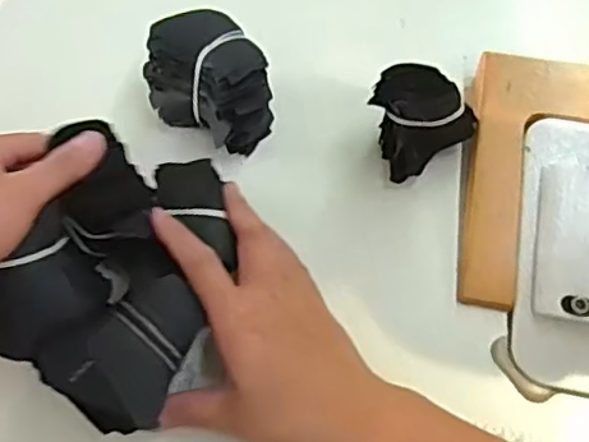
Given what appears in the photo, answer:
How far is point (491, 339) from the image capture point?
17.49 inches

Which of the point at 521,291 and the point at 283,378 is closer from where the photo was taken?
the point at 283,378

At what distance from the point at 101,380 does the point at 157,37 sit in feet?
0.75

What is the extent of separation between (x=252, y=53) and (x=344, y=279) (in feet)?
0.53

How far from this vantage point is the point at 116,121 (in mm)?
521

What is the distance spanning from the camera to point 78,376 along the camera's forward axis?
377 mm

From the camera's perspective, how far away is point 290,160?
50.6 cm

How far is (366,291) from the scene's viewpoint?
45.8cm

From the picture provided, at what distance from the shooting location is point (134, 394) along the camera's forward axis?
1.262ft

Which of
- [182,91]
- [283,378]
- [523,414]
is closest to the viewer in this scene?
[283,378]

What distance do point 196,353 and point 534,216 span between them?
22.8 centimetres

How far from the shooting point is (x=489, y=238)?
46.8cm

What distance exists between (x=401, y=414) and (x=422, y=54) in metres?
0.31

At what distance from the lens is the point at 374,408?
0.36m

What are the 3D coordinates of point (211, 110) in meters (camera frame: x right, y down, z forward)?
(-0.057, -0.076, 0.485)

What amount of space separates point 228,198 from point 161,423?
0.14 m

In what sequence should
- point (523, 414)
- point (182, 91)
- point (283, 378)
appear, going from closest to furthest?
point (283, 378)
point (523, 414)
point (182, 91)

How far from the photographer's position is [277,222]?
477 millimetres

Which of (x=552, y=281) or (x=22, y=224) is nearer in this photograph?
(x=22, y=224)

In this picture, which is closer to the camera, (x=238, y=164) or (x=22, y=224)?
(x=22, y=224)

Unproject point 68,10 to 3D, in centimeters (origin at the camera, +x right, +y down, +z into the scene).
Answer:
(-19.4, -18.0, 59.1)

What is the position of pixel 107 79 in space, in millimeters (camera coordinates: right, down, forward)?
(-146, -111, 547)

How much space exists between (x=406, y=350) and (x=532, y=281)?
0.09 m
